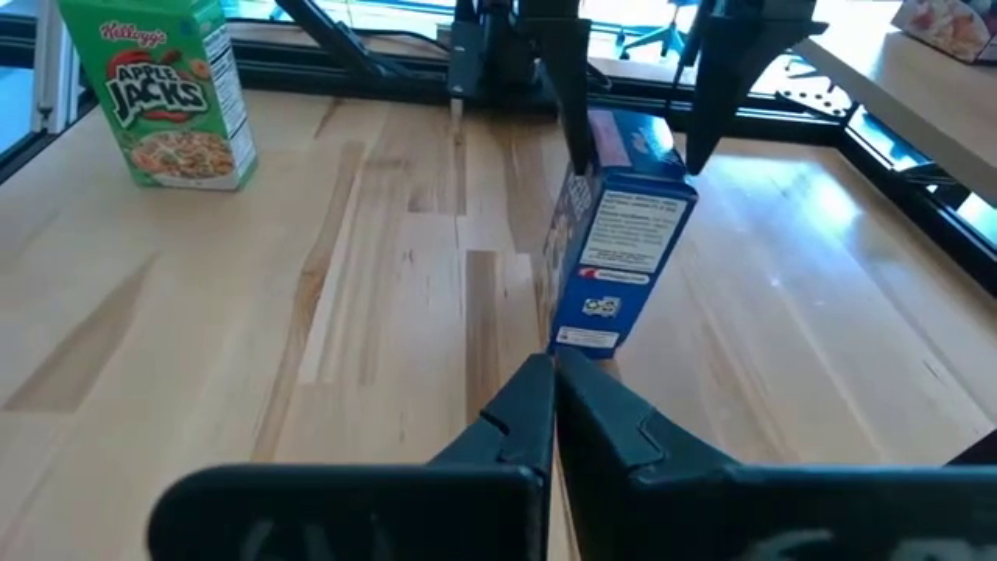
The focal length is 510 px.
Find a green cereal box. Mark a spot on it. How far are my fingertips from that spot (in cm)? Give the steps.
Where the fingertips would meet: at (557, 366), depth: about 10.9 cm
Green cereal box: at (153, 45), depth: about 29.6 cm
Ahead = object depth - fingertip depth = 29.6 - 10.9 = 18.7 cm
Right of the fingertips: about -22.1 cm
Down from the fingertips: about -15.7 cm
Distance = sqrt(ahead^2 + right^2 + down^2) = sqrt(18.7^2 + (-22.1)^2 + (-15.7)^2) = 32.9 cm
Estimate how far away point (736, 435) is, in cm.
27.0
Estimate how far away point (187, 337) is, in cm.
27.1
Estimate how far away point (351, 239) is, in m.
0.346
